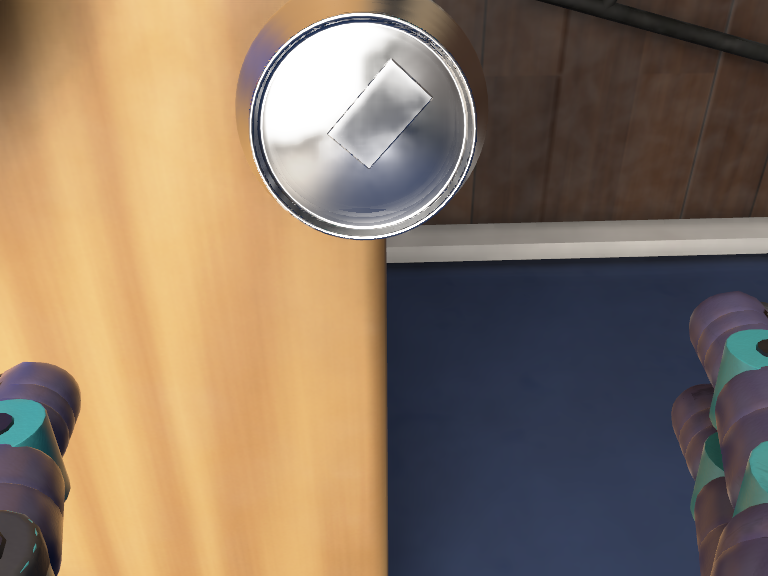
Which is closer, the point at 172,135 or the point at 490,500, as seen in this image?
the point at 172,135

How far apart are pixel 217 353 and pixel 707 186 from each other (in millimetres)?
1083

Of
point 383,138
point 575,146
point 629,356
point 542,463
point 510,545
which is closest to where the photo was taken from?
point 383,138

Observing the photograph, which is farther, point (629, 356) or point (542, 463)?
point (629, 356)

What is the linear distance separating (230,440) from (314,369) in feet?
0.20

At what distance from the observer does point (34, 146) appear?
239 millimetres

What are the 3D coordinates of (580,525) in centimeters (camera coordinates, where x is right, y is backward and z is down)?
(18.9, -59.7, 22.9)

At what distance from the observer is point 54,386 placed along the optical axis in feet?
0.36

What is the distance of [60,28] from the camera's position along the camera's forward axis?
21.9cm

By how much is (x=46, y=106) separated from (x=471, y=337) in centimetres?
71.0

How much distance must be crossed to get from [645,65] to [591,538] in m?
0.77

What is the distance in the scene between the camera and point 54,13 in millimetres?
217

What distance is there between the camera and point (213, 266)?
26.8 centimetres

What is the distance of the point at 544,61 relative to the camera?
1002 mm

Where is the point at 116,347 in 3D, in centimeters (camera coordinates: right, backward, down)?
(-12.3, -28.6, 2.7)

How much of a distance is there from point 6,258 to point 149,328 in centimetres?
6.4

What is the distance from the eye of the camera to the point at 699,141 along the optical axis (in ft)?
3.54

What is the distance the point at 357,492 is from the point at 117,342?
14.8cm

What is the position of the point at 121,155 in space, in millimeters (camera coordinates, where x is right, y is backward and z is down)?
(-103, -242, -52)

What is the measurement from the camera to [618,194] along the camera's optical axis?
3.674ft

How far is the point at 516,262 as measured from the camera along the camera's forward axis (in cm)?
108.7

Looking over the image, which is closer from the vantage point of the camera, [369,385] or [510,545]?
[369,385]

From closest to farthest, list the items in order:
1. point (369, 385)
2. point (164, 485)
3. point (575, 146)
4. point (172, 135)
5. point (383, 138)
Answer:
1. point (383, 138)
2. point (172, 135)
3. point (369, 385)
4. point (164, 485)
5. point (575, 146)
